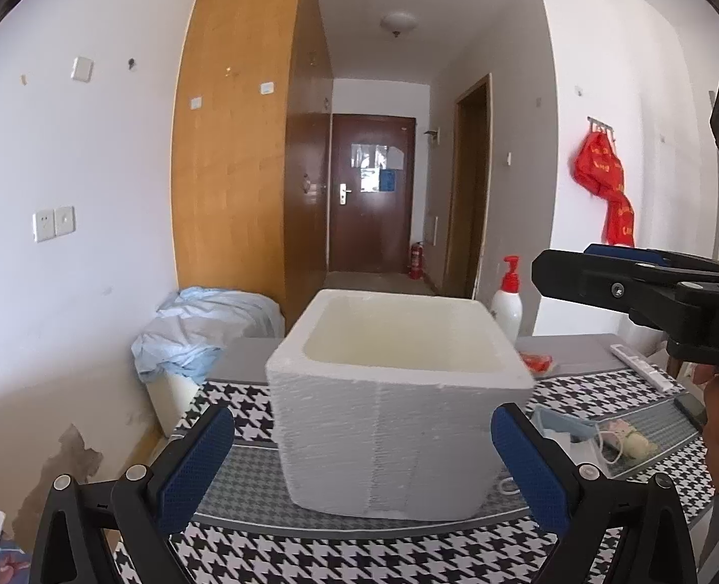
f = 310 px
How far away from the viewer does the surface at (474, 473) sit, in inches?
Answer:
7.8 inches
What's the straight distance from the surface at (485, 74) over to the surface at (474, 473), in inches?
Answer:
101.1 inches
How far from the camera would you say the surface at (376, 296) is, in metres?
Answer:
0.337 metres
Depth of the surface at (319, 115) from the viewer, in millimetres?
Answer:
2357 millimetres
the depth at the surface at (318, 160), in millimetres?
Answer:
2603 millimetres
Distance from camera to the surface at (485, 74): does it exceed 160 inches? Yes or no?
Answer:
no
